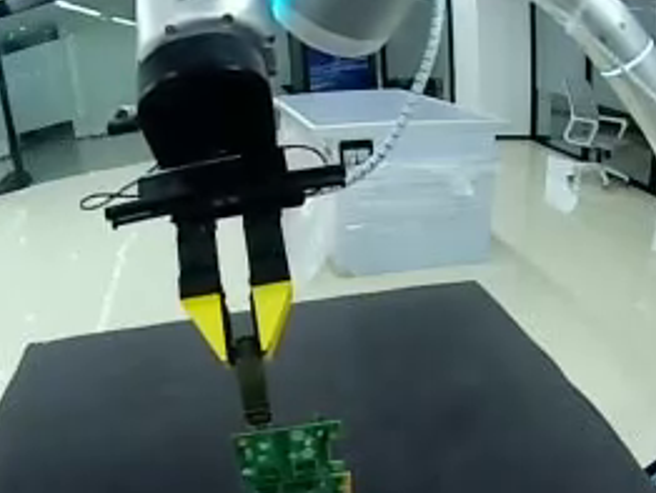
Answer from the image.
Between the surface at 68,486 and the surface at 314,98, the one that comes first in depth is the surface at 68,486.
Of the surface at 41,424 and the surface at 16,254, the camera is closer to the surface at 41,424.
Relative to the camera, the surface at 8,156 sits at a depth of 5.22 m.
The camera's distance to the surface at 76,254 comes out to 3.29 m.
